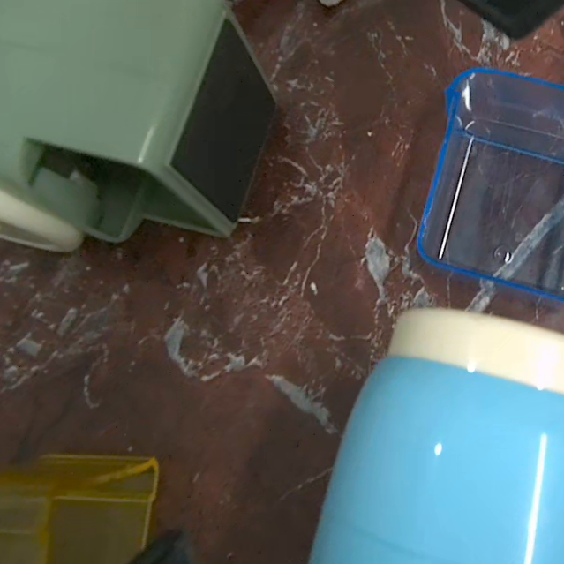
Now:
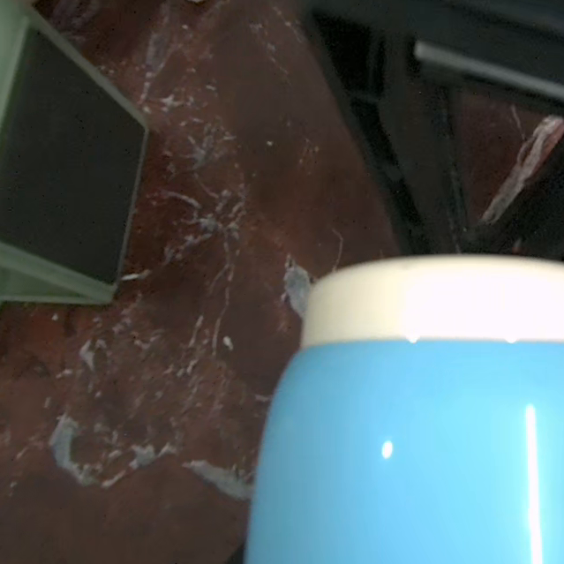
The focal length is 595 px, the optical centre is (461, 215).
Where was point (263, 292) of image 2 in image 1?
[347, 254]
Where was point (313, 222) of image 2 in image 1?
[395, 206]
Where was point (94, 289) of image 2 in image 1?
[223, 224]
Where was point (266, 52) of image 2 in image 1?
[378, 58]
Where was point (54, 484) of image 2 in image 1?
[164, 370]
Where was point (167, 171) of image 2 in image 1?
[284, 141]
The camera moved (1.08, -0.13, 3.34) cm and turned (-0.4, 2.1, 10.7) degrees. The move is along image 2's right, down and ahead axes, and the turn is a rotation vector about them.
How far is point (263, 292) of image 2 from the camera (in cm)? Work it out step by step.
Match in image 1: (347, 254)
Lens distortion: small
Corrected for the turn = (347, 254) rotated by (0.4, -2.1, -10.7) degrees = (333, 273)
Shift in x = 333 - 263 = 70 px
Pixels from centre = 333 - 461 = -128 px
Depth = (focal length * move right - pixels from centre * move ahead) / shift = (595 * 1.08 - (-128) * 3.34) / 70 = (642.6 - (-427.52)) / 70 = 1070.12 / 70 = 15.3 cm
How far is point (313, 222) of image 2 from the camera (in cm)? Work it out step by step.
Match in image 1: (395, 206)
Lens distortion: small
Corrected for the turn = (395, 206) rotated by (0.4, -2.1, -10.7) degrees = (372, 216)
Shift in x = 372 - 313 = 59 px
Pixels from centre = 372 - 461 = -89 px
Depth = (focal length * move right - pixels from centre * move ahead) / shift = (595 * 1.08 - (-89) * 3.34) / 59 = (642.6 - (-297.26)) / 59 = 939.86 / 59 = 15.9 cm
